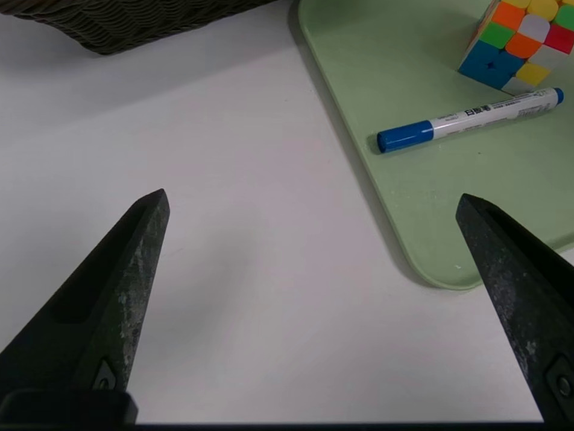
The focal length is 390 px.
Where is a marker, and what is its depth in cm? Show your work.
Position in the image: (535, 102)
Edges: (378, 143), (563, 95)
Apparent size = √((563 − 378)² + (143 − 95)²) = 191 px
Real size ≈ 14.6 cm
Distance = focal length × real size / apparent size = 390 × 14.6 / 191 = 29.8 cm
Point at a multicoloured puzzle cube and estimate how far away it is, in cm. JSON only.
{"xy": [530, 27], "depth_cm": 25.4}
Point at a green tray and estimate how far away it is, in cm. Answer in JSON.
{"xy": [567, 166], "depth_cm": 28.9}
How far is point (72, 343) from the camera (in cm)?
6.9
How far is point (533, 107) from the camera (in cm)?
28.6
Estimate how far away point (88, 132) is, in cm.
30.2
